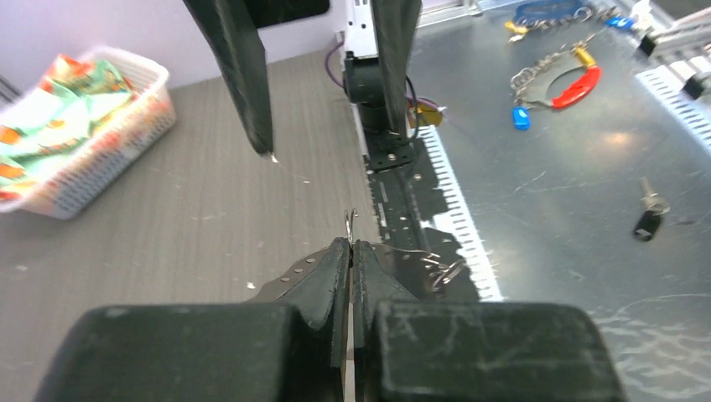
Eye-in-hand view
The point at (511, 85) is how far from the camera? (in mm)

Depth: 626 millimeters.

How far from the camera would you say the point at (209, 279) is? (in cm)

The point at (209, 279) sits about 52.5 centimeters away.

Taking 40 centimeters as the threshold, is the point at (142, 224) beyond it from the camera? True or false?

True

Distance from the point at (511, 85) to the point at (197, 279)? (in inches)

approx 23.6 inches

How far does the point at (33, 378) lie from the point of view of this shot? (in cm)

Estimated at 48.8 centimeters.

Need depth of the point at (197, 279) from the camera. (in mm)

Its depth is about 528 millimeters.

